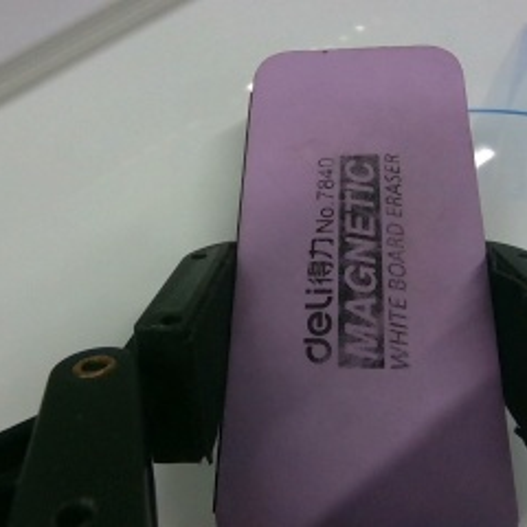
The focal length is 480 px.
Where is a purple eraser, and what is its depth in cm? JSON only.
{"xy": [365, 444], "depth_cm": 7.6}
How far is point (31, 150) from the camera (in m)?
0.149
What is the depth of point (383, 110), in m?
0.096
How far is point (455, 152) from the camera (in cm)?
9.2
